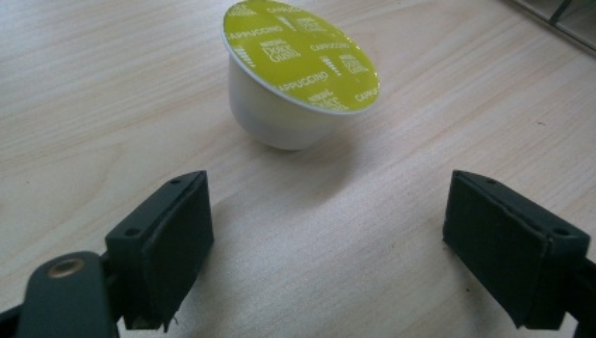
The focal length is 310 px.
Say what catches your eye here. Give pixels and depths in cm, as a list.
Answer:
- loose capsule (300, 78): 8.7 cm

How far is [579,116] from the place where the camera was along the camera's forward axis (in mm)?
128

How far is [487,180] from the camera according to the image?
8.0 centimetres

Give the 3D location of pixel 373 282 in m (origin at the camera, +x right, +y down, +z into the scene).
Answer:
(0.024, 0.036, 0.097)

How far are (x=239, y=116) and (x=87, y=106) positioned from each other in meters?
0.08

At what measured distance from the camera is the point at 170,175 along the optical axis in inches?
4.54

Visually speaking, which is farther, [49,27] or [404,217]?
[49,27]

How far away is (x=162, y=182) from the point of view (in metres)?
0.11

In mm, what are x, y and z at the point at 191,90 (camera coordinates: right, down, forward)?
(-47, -35, 136)

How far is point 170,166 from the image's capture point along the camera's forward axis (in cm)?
11.7

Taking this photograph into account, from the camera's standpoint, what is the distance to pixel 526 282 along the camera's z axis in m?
0.06

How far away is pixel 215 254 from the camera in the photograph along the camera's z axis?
101mm

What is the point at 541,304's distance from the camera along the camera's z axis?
0.06 metres

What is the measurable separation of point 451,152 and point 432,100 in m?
0.03

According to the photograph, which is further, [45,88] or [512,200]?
[45,88]

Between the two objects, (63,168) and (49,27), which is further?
(49,27)

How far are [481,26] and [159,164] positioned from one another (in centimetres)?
16.9
